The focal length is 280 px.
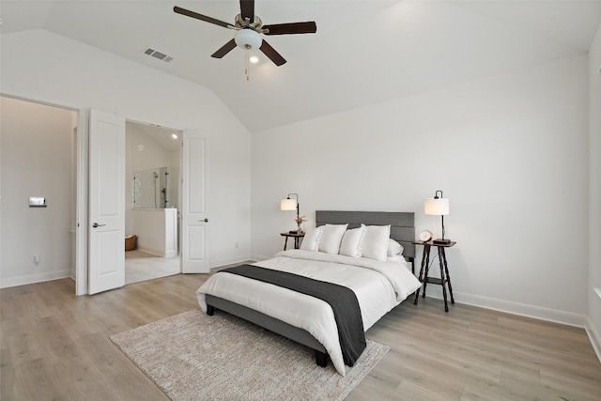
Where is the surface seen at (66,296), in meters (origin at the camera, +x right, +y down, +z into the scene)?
(-3.31, 1.35, 3.90)

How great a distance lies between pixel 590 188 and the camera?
9.37 ft

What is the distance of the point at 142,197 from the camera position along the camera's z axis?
809cm

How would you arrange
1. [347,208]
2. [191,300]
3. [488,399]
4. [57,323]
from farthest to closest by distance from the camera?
1. [347,208]
2. [191,300]
3. [57,323]
4. [488,399]

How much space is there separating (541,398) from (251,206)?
218 inches

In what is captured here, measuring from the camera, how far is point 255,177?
6.43 metres

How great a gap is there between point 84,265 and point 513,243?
580 centimetres

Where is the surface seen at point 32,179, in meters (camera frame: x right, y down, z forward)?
(-4.48, -0.35, 4.61)

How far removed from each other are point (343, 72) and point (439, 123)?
1.61 metres

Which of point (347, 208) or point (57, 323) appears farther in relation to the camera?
point (347, 208)

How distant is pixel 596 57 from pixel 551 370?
2780mm

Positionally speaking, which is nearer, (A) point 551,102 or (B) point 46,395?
(B) point 46,395

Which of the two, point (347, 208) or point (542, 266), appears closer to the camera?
point (542, 266)

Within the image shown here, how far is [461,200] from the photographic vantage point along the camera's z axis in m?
3.71

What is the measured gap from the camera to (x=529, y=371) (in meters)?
2.19

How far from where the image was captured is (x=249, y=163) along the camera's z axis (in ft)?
21.4

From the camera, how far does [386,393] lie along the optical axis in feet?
6.34

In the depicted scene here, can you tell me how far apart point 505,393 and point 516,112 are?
10.0ft

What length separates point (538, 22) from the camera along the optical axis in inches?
107

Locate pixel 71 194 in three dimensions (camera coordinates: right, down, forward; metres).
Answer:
(-4.17, -0.10, 5.03)

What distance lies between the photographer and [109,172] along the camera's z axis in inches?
166

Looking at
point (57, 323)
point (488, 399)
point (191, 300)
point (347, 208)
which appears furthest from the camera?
point (347, 208)

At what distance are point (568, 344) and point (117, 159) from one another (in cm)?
602
